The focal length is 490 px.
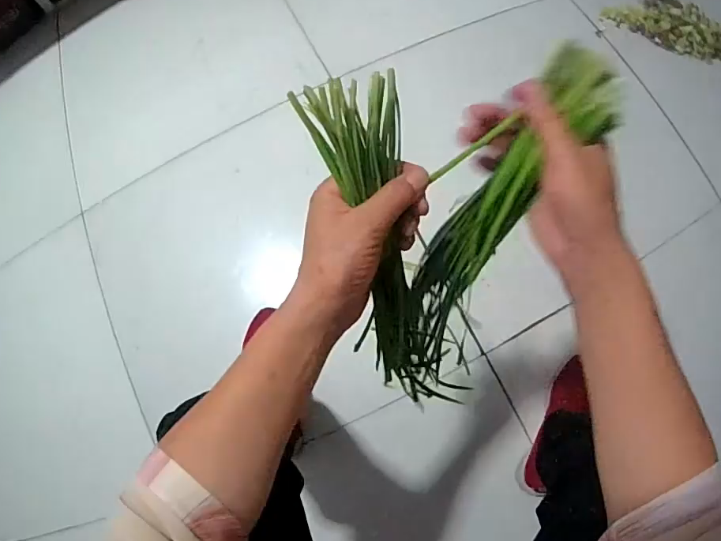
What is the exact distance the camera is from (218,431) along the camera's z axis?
0.28 metres

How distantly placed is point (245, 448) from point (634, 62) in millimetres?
1026

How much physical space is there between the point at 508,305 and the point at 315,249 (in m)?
0.55

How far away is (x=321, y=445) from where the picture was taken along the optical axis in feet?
2.57

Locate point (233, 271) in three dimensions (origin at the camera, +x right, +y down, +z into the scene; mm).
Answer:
(-234, 4, 880)

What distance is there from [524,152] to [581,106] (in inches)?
2.03

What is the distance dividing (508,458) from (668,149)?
0.67m

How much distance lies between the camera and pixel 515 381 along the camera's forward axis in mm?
758

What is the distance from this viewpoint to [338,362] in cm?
79.4

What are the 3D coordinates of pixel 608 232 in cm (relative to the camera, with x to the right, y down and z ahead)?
(15.4, -2.2, 27.5)

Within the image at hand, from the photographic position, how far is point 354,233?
0.31m

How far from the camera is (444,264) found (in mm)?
375

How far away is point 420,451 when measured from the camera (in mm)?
755

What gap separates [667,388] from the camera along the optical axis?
26.2 centimetres

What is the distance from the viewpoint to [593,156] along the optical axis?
281 millimetres

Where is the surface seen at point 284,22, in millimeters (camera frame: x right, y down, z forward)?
(-170, -538, 952)
